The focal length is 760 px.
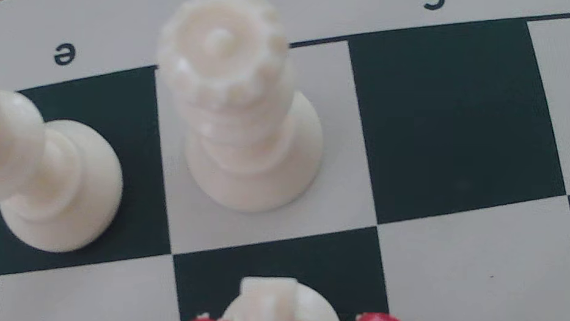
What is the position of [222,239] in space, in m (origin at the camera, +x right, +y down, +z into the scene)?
(-0.011, 0.014, 0.137)

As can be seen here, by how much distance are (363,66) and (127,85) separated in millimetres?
46

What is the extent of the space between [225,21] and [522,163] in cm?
7.1

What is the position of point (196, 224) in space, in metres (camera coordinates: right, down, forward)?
(-0.016, 0.012, 0.138)

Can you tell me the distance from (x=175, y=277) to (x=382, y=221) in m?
0.04

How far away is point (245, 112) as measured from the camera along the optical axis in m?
0.10

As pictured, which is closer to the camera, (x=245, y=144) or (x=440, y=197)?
(x=245, y=144)

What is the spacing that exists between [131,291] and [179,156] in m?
0.03

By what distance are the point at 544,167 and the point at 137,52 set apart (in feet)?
0.27

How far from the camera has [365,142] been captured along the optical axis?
0.14m

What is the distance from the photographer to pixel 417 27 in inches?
5.70

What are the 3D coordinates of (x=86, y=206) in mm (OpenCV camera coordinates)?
(-35, 8, 130)

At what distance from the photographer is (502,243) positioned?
13.4 cm

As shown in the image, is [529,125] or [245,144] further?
[529,125]

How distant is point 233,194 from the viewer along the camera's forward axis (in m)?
0.13

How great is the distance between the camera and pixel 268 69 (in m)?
0.09

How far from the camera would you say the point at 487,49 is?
0.470ft

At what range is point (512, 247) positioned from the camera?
0.438 ft

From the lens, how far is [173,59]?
0.299ft

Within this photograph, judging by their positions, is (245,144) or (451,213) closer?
(245,144)

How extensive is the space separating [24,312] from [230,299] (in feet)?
0.13
